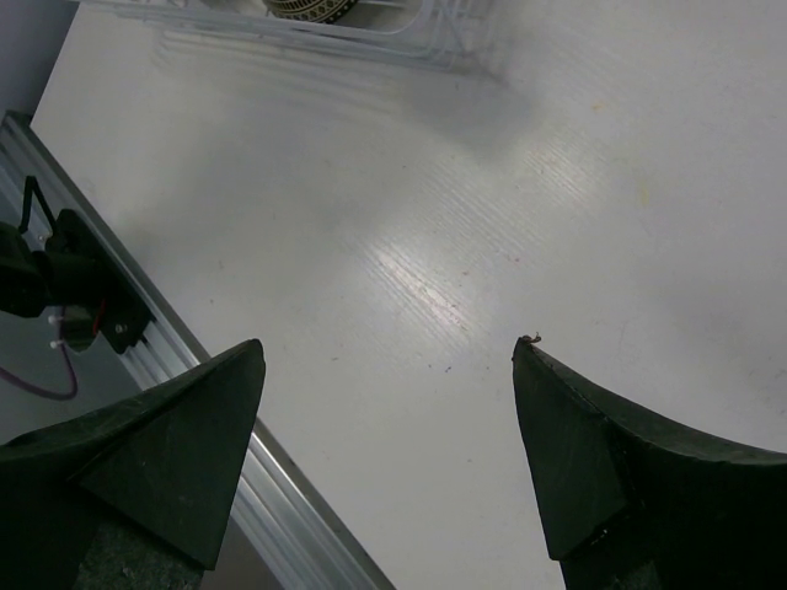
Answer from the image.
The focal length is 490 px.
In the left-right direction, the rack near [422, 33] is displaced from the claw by 1.8 centimetres to the right.
